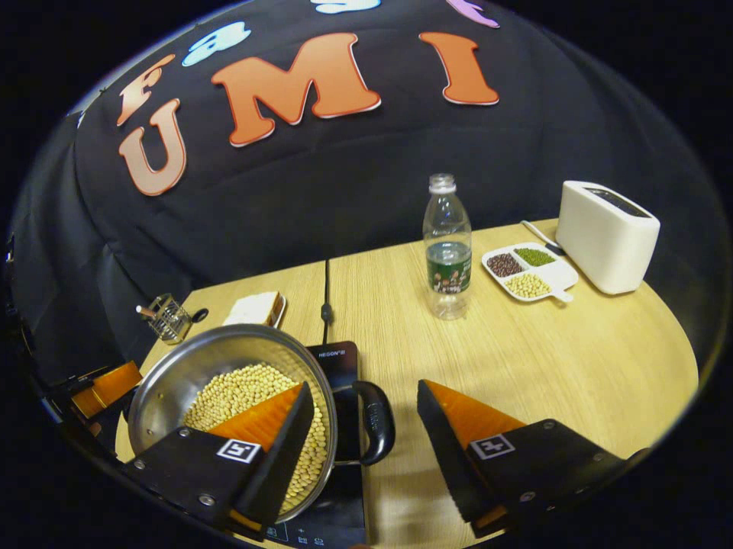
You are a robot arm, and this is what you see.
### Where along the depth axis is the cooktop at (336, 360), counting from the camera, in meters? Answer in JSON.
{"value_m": 0.257}

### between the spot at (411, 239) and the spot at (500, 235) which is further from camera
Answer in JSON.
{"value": "spot at (411, 239)"}

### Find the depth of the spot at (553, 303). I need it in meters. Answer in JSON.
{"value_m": 0.292}

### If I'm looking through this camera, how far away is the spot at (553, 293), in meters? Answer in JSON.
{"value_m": 0.288}

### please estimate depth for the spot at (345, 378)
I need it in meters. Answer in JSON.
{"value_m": 0.233}

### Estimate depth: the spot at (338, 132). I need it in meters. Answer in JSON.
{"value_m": 0.435}

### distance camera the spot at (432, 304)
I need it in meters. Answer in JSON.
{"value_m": 0.339}

